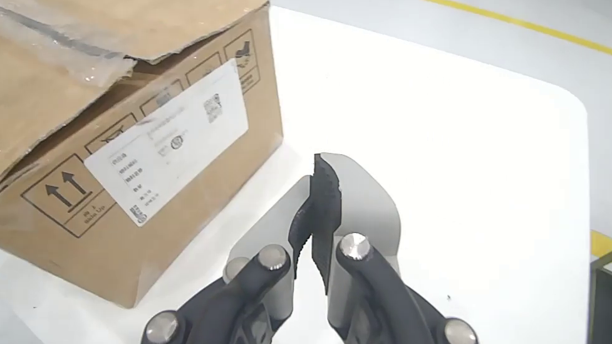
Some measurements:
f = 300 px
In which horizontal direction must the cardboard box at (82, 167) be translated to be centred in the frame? Right
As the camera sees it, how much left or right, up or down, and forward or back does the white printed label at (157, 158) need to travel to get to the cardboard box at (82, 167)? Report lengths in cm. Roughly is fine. Left 2 centimetres, down 1 centimetre, back 4 centimetres
